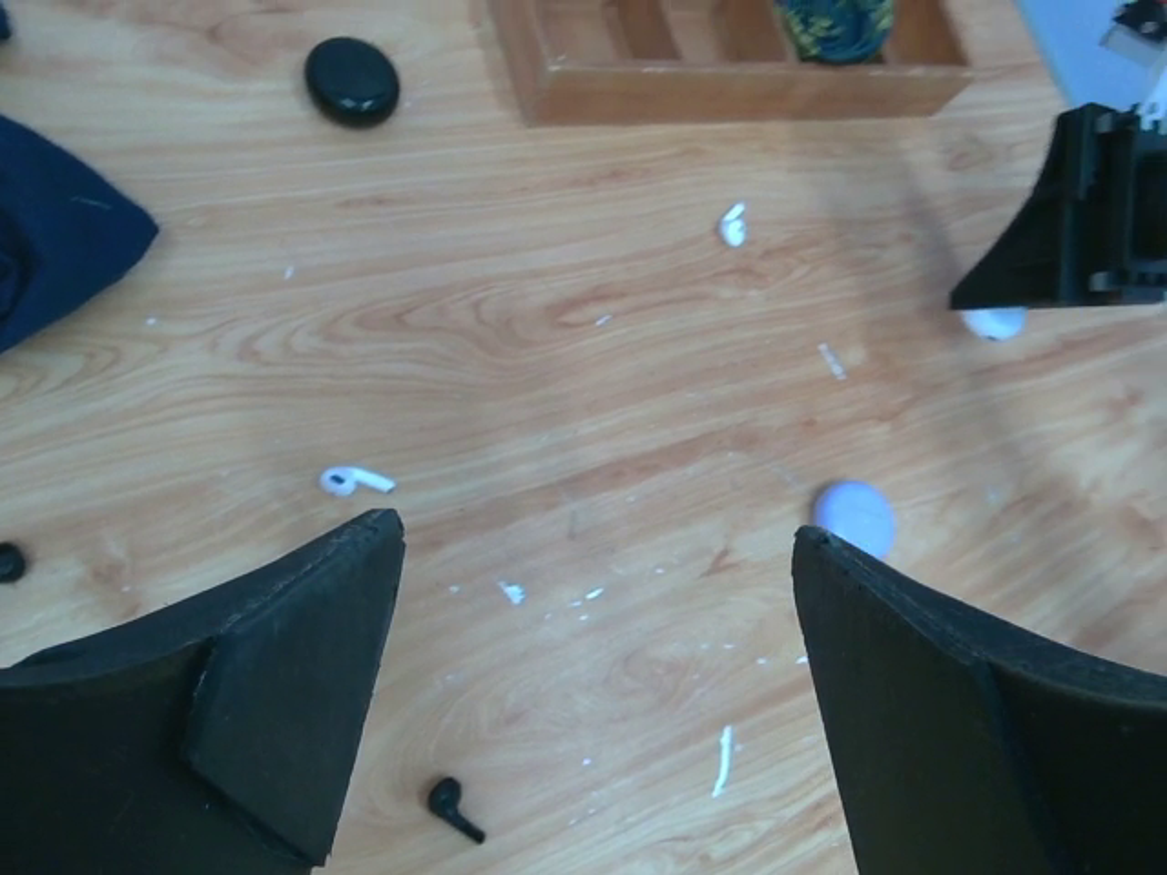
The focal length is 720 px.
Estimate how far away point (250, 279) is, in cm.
34.1
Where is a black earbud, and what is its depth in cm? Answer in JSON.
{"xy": [447, 806], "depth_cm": 30.1}
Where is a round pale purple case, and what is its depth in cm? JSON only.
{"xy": [856, 516], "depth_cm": 40.3}
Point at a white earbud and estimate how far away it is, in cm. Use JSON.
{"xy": [360, 482], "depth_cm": 33.3}
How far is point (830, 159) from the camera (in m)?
0.507
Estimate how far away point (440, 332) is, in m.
0.368
